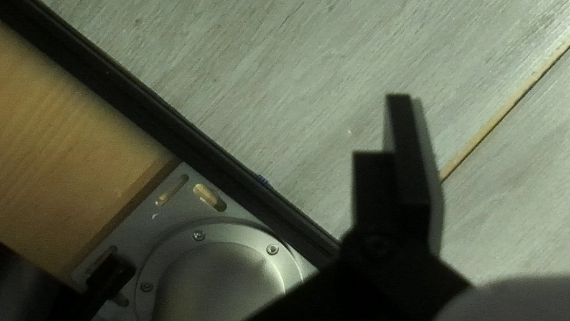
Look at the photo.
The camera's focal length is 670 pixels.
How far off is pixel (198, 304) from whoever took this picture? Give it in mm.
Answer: It's about 415 mm away.
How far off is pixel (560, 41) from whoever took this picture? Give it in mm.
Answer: It's about 484 mm away.
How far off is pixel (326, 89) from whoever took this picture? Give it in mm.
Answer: It's about 484 mm away.
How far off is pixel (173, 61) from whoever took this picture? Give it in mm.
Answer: It's about 470 mm away.
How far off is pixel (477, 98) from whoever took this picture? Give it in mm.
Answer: It's about 495 mm away.
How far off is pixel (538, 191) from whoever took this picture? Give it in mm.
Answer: It's about 523 mm away.
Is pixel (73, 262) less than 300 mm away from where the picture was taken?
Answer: Nope.
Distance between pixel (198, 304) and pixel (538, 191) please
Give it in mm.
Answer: 283 mm or so.
